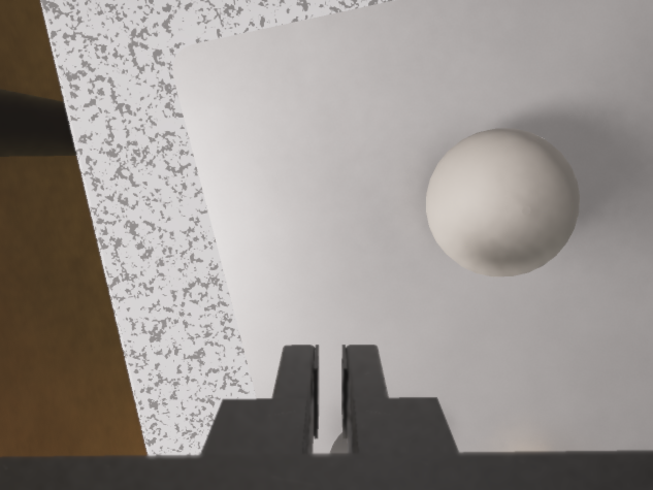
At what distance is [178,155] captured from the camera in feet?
0.942

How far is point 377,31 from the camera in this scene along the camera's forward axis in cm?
27.9

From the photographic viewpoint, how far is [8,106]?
2.315 feet

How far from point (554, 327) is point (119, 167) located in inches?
9.36

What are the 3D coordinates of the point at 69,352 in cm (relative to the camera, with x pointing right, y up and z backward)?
(-35.5, -14.9, -81.5)

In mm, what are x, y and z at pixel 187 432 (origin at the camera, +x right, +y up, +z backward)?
(-74, -100, -310)

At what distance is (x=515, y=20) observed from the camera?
0.914 ft

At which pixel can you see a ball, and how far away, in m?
(502,202), 0.227 m

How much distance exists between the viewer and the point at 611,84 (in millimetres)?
284

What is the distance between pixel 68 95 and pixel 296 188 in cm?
11.7

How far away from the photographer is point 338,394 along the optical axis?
1.009 feet

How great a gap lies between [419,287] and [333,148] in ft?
0.275

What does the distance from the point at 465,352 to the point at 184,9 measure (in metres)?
0.221

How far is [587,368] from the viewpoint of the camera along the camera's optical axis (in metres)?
0.307

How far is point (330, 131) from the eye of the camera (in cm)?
28.6
